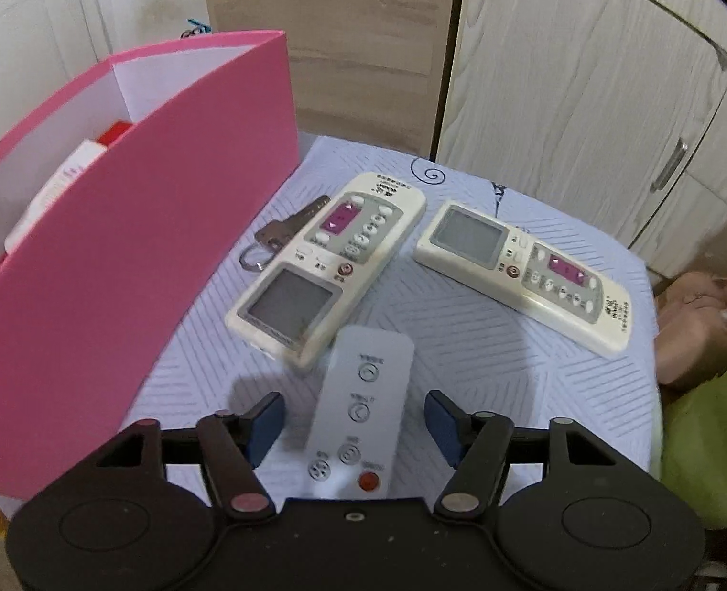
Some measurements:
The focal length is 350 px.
Question: From where this photo was taken, how far away is the point at (252, 359)? Use inches.
Answer: 6.9

Question: From where this photo was taken, how far away is the point at (100, 380)? Use inches.
Answer: 5.1

Question: What's the depth of the point at (211, 240) in this frame? Use inches.
Answer: 7.5

